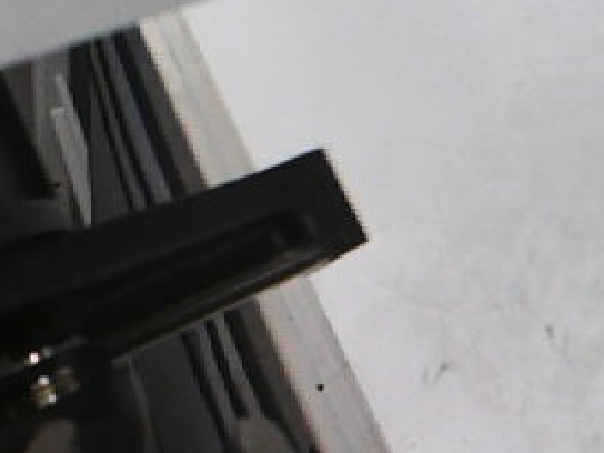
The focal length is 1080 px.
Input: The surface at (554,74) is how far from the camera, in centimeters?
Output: Depth: 32.9 cm.
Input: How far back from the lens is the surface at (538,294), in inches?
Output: Approximately 12.2 in.
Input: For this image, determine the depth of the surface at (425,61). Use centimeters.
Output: Roughly 36.0 cm from the viewpoint.
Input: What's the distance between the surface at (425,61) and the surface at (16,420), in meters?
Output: 0.244 m
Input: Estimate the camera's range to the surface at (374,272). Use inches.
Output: Approximately 13.7 in.
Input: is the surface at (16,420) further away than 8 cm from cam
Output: yes
